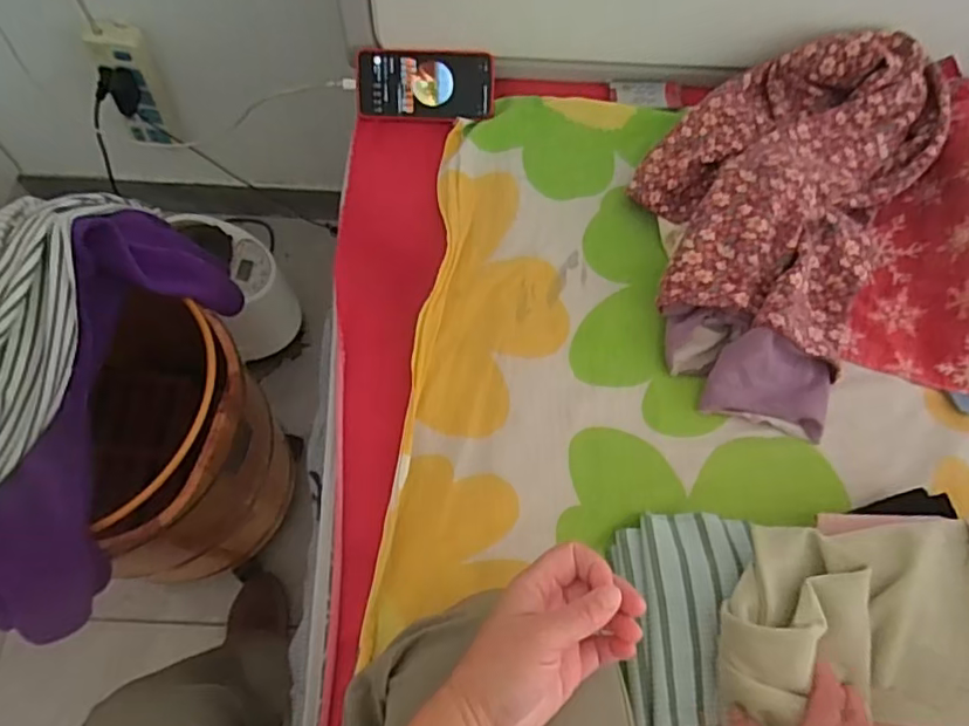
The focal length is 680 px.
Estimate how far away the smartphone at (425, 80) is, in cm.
76.8
